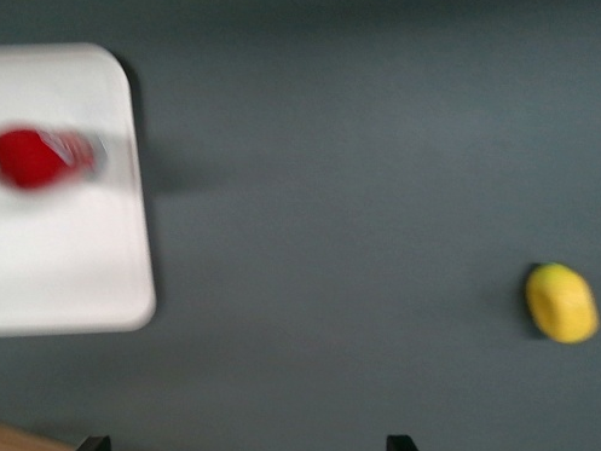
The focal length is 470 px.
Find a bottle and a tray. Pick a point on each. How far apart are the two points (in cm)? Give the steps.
Bottle: at (19, 157), depth ≈ 32.6 cm
Tray: at (15, 272), depth ≈ 47.2 cm
Difference in the image plane ≈ 11.4 cm
Depth difference = 47.2 - 32.6 = 14.6 cm
Distance = sqrt(difference in the image plane^2 + depth difference^2) = sqrt(11.4^2 + 14.6^2) = 18.5 cm
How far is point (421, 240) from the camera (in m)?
0.476
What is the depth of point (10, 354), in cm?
50.3
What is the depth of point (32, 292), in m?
0.479
